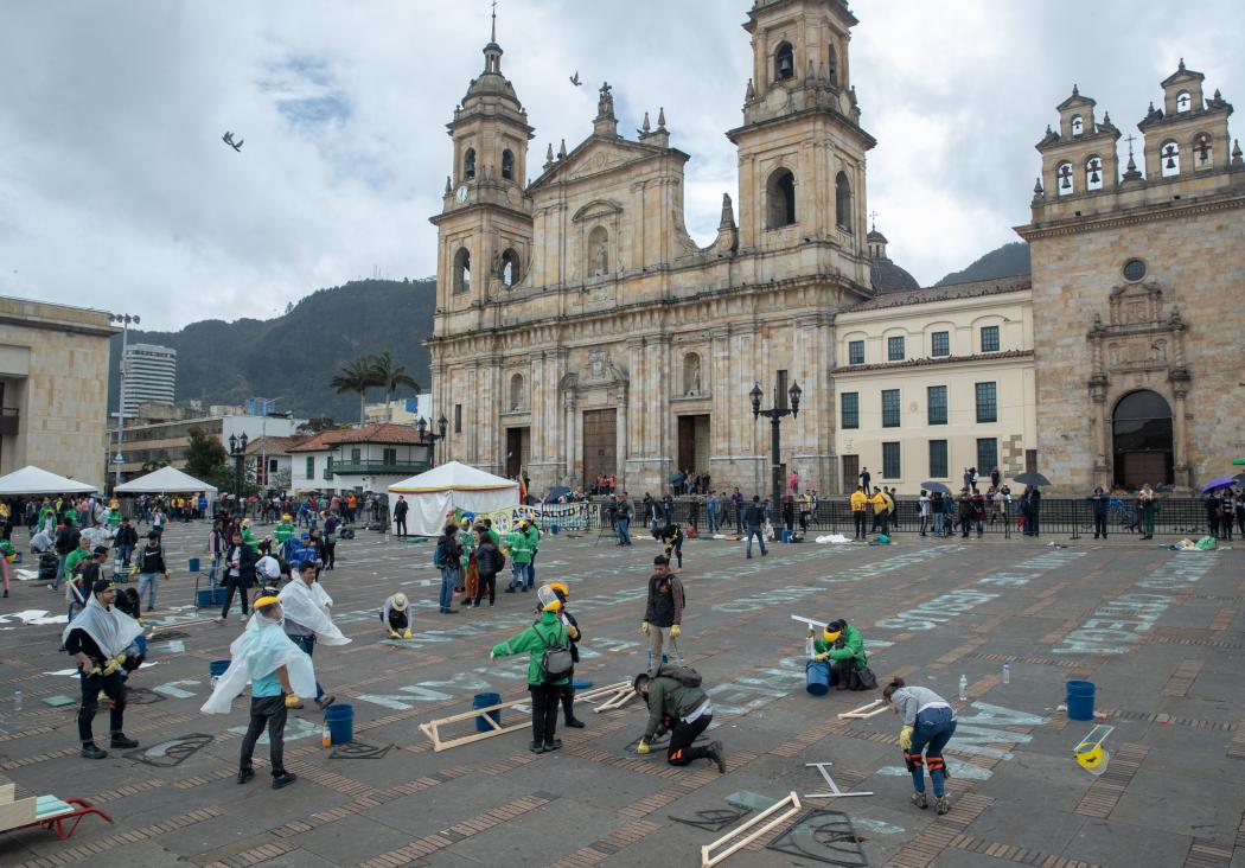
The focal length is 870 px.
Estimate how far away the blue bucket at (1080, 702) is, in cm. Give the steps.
Edge pixels: (1080, 679), (1080, 721)
Physical size ≈ 40.4 cm
Size in pixels = 721 - 679 = 42 px
Distance = focal length * physical size / size in pixels = 870 * 40.4 / 42 = 836.9 cm
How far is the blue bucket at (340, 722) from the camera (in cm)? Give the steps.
Edge pixels: (338, 702), (338, 746)
Physical size ≈ 40.9 cm
Size in pixels = 746 - 702 = 44 px
Distance = focal length * physical size / size in pixels = 870 * 40.9 / 44 = 808.7 cm
